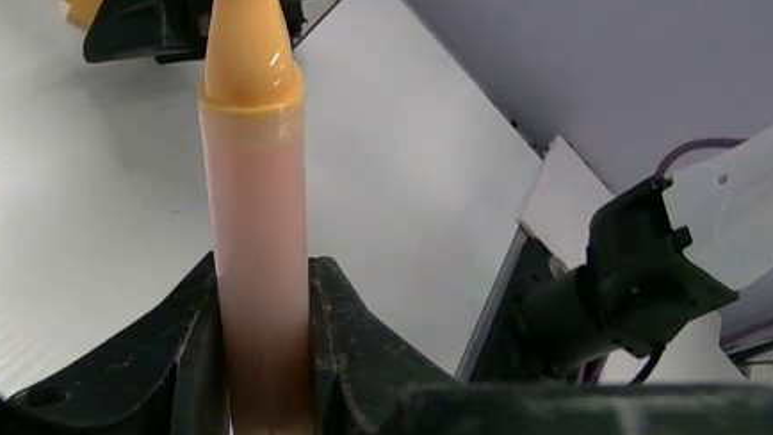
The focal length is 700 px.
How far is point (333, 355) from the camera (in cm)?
9.0
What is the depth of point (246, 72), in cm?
8.8
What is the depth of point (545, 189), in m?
0.66
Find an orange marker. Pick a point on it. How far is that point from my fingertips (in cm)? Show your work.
Where the fingertips would meet: pixel (271, 268), depth ~ 14.9 cm
Orange marker: pixel (252, 75), depth ~ 8.8 cm
Ahead = object depth - fingertip depth = 8.8 - 14.9 = -6.1 cm
Right of the fingertips ~ 0.0 cm
Down from the fingertips ~ -3.1 cm
Distance = sqrt(ahead**2 + right**2 + down**2) = sqrt((-6.1)**2 + 0.0**2 + (-3.1)**2) = 6.8 cm
